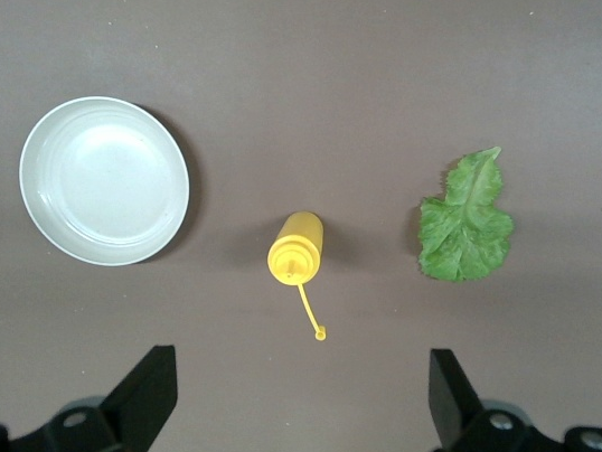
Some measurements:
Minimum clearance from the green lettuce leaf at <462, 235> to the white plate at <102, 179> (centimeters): 27
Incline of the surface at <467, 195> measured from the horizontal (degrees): 14
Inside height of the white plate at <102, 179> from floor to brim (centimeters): 2
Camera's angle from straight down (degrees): 13
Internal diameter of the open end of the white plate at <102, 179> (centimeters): 19
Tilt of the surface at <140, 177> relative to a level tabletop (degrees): 1
